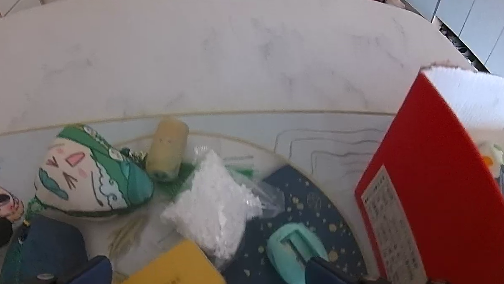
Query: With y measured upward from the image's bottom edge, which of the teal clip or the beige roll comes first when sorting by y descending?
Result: the beige roll
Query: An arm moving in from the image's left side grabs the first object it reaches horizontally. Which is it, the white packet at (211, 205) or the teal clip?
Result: the white packet
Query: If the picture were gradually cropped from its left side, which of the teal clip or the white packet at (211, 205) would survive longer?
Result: the teal clip
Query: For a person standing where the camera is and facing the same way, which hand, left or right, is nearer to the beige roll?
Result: left
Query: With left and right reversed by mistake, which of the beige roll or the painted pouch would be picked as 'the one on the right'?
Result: the painted pouch
